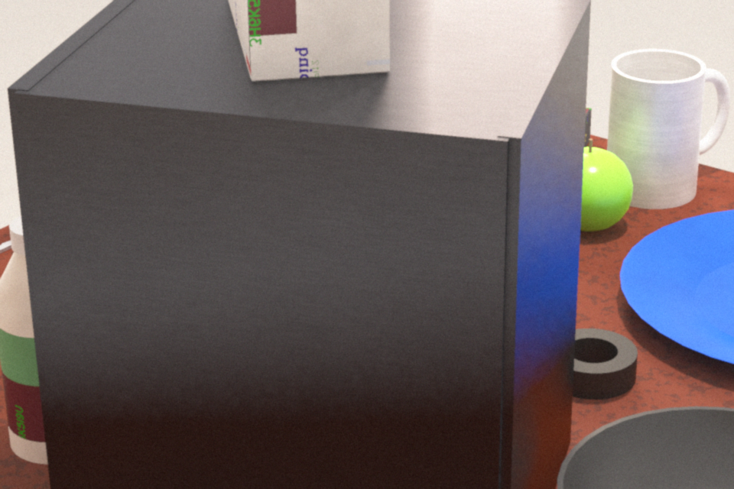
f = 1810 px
Question: How much distance lies between the mug near (662, 123) and point (574, 273), point to point?
Options: 17.6 centimeters | 35.0 centimeters | 138.7 centimeters | 69.7 centimeters
Answer: 35.0 centimeters

Question: How much distance lies between point (175, 202) and point (463, 172), point to point?
Options: 21.6 centimeters | 14.1 centimeters
Answer: 14.1 centimeters

Question: How much distance lies between point (670, 341) and point (500, 402), point to point?
Options: 67.9 centimeters | 36.2 centimeters
Answer: 36.2 centimeters

Question: How much distance lies between point (469, 425) and point (717, 461), point to point?
Options: 95.5 centimeters | 46.2 centimeters | 22.3 centimeters
Answer: 22.3 centimeters

Question: Let me know the depth of point (469, 425).
Options: 85.6 centimeters | 51.0 centimeters
Answer: 85.6 centimeters

Question: Is point (574, 273) nearer to the camera than the mug near (662, 123), or the other way round?
Options: point (574, 273) | the mug near (662, 123)
Answer: point (574, 273)

Question: How far from the camera would you say point (500, 402) is?
Options: 38.7 centimeters | 84.6 centimeters | 8.1 centimeters | 17.7 centimeters
Answer: 84.6 centimeters

